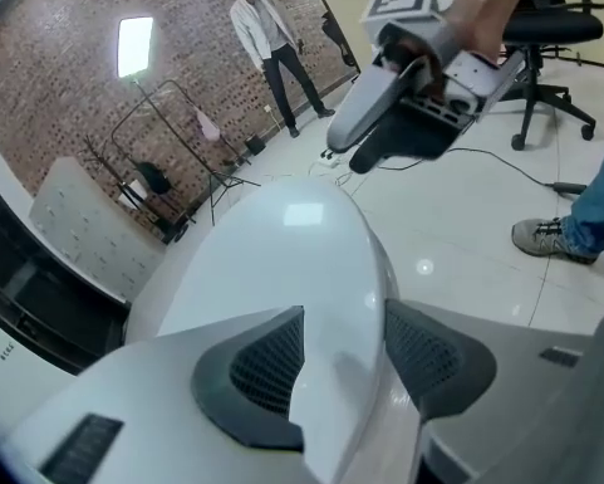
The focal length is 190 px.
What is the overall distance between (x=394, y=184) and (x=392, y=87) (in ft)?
2.344

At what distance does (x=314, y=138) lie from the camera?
1642 millimetres

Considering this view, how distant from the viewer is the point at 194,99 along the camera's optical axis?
2055mm

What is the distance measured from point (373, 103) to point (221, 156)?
116.57 inches

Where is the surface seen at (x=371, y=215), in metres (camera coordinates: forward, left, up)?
(0.730, -0.279, 0.104)

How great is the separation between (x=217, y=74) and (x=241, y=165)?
135.5 cm

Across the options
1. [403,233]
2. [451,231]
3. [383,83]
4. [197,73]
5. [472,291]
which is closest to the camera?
[383,83]

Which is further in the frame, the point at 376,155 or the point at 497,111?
the point at 497,111

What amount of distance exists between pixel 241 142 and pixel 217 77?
1010 millimetres

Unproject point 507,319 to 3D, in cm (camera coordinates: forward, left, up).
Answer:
(28.8, -47.7, -22.0)

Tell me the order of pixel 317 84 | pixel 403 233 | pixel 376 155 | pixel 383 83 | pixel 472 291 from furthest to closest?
pixel 317 84 > pixel 403 233 > pixel 472 291 > pixel 376 155 > pixel 383 83

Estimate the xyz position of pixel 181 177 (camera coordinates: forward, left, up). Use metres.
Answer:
(2.446, 1.718, 0.825)

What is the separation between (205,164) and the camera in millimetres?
1525

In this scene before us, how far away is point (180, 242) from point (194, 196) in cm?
72.7

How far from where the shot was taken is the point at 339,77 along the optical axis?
2.678 m

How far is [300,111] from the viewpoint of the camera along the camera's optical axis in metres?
2.732

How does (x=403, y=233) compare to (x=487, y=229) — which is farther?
(x=403, y=233)

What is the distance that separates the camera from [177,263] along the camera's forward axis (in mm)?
1924

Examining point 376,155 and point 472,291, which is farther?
point 472,291

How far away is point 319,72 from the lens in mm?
2516

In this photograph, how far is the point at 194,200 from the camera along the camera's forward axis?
103.94 inches

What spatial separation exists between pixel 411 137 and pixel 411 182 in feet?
2.109

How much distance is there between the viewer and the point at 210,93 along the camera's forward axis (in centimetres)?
210.4
